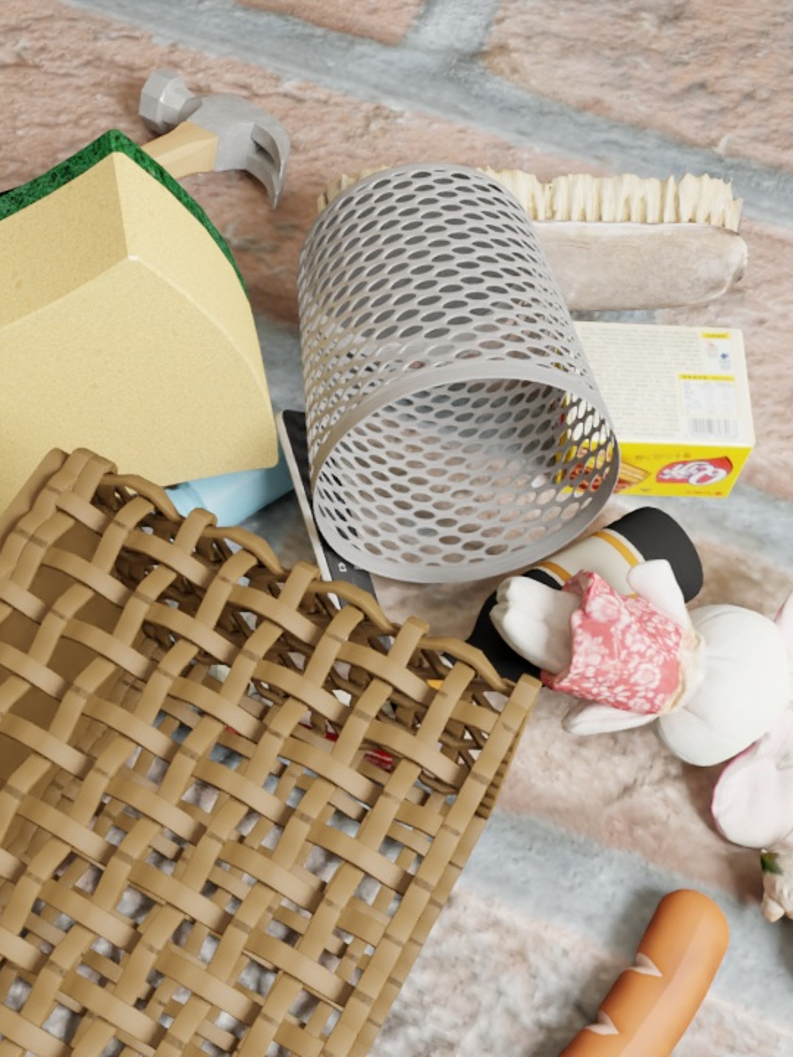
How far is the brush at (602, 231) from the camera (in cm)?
83.6
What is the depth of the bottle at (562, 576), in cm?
72.5
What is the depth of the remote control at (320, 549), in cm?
73.9
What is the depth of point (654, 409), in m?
0.761
